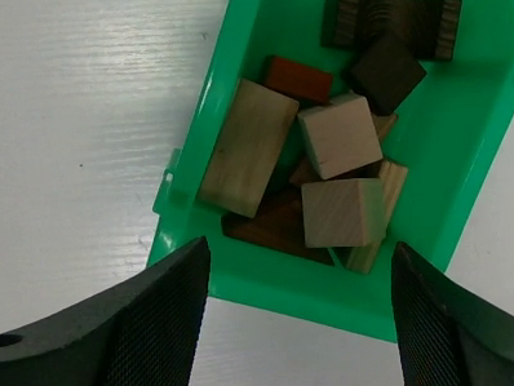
To wedge a folded napkin into the gap between the tan cube at column 340, row 132 and the tan block at column 260, row 116, which side of the tan block at column 260, row 116 should it go against, from the camera's view: right or left?
Answer: right
To bring the tan block at column 260, row 116 toward the tan cube at column 340, row 132, should the gripper drag it leftward in the image?
Answer: no
